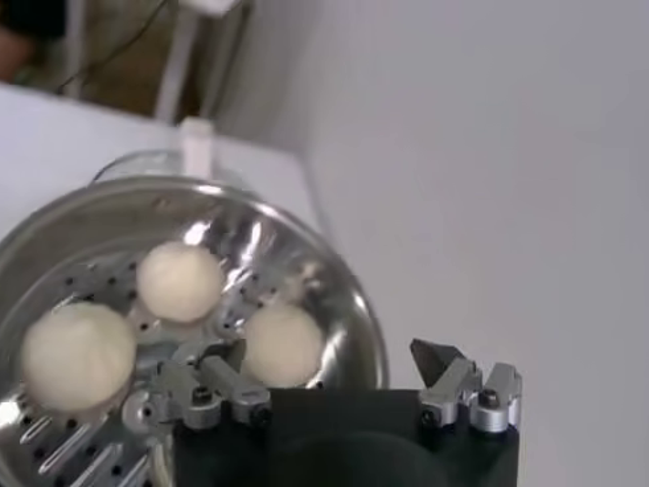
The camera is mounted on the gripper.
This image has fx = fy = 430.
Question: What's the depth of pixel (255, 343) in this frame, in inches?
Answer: 15.0 in.

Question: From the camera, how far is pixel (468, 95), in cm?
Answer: 51.7 cm.

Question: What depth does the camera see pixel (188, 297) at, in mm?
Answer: 380 mm.

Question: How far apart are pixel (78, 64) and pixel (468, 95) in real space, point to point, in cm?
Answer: 147.5 cm.

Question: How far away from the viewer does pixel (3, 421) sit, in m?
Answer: 0.295 m.

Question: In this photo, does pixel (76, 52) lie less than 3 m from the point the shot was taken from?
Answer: Yes.

